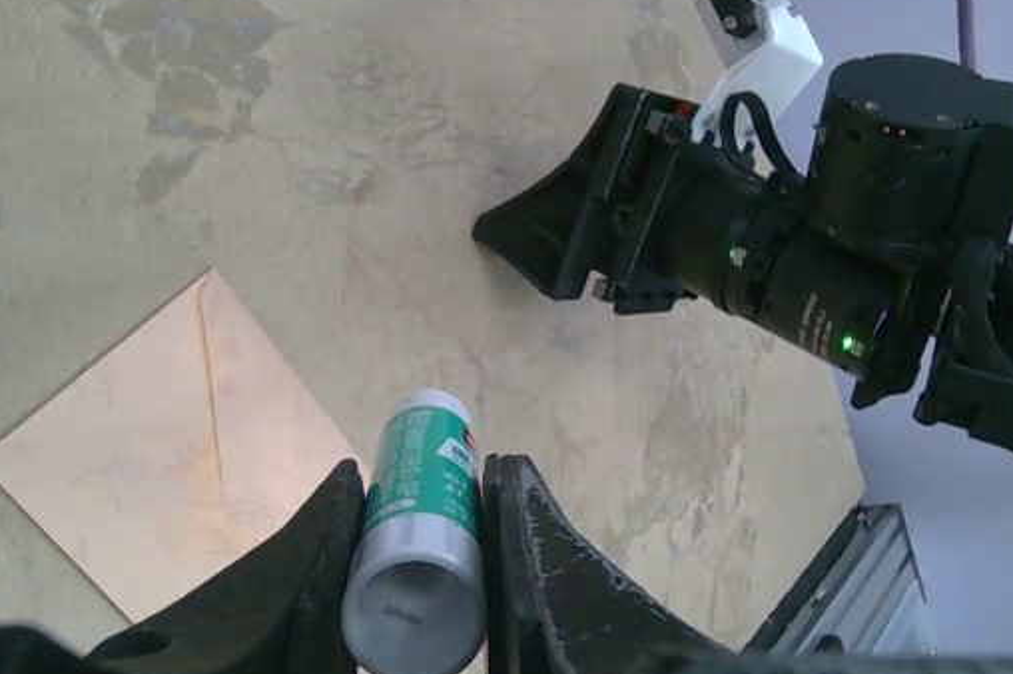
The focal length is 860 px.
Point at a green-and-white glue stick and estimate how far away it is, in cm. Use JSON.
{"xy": [421, 533], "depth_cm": 10.1}
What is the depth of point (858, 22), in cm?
71.1
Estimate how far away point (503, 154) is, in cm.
48.6
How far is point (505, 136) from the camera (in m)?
0.490
